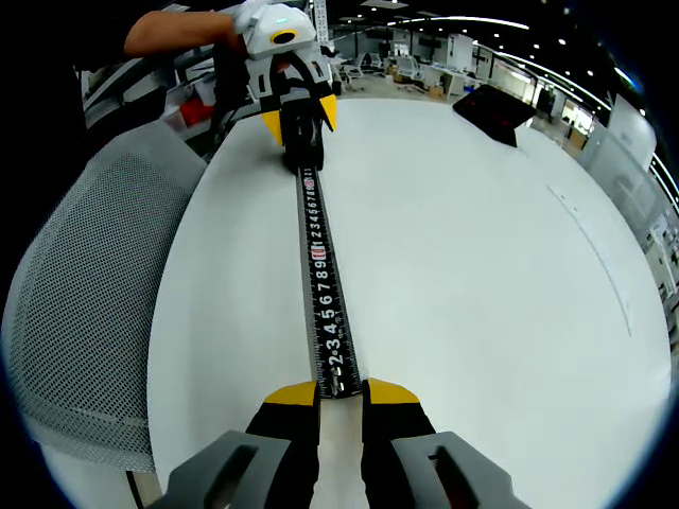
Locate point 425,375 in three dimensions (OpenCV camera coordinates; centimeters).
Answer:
(5.3, 6.8, 12.4)

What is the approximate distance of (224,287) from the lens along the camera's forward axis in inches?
6.51

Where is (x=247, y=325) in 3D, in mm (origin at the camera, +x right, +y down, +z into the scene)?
(-68, 40, 148)

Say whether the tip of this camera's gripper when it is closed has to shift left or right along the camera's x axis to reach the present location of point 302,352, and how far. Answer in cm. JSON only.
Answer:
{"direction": "left", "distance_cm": 3.0}

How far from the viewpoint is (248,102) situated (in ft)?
2.629

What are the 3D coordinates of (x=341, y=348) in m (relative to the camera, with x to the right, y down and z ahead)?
(-0.001, 0.047, 0.128)

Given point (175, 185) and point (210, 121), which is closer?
point (175, 185)

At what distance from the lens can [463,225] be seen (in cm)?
19.1

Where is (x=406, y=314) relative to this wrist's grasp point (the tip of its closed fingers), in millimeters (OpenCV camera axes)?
(40, -31, 23)

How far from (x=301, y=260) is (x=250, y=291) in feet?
0.154

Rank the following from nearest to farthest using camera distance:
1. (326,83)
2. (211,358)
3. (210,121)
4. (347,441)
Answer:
(347,441), (211,358), (326,83), (210,121)

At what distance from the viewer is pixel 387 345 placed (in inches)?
5.41

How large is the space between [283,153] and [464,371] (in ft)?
1.090

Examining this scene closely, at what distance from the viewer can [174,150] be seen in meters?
0.248

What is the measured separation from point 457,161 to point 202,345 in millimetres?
359

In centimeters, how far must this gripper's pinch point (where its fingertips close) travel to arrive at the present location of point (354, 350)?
1.6

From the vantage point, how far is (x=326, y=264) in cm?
16.7

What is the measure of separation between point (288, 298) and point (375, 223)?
0.326ft

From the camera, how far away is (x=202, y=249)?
19.1cm

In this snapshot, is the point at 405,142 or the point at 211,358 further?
the point at 405,142

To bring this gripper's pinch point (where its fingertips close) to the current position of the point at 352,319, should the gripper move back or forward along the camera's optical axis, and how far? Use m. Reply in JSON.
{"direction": "forward", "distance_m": 0.022}

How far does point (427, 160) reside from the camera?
0.257 meters

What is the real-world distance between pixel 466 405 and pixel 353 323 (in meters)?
0.097

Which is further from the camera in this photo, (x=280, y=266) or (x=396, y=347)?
(x=280, y=266)

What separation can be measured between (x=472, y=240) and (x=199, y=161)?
1.392 feet

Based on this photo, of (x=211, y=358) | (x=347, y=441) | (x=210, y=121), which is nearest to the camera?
(x=347, y=441)

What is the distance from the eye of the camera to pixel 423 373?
125 millimetres
